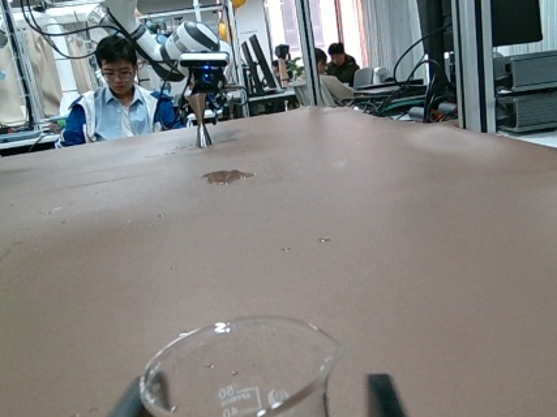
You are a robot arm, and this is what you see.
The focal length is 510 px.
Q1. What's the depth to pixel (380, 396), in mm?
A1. 137 millimeters, roughly.

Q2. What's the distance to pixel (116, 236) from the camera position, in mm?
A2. It's 509 millimeters away.

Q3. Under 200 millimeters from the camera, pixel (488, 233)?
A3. nope

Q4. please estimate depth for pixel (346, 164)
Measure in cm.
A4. Around 69.0 centimeters.

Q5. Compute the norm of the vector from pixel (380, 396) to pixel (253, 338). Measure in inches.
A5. Roughly 1.6 inches in a straight line.

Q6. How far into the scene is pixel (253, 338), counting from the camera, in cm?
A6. Roughly 15.3 centimeters from the viewpoint.

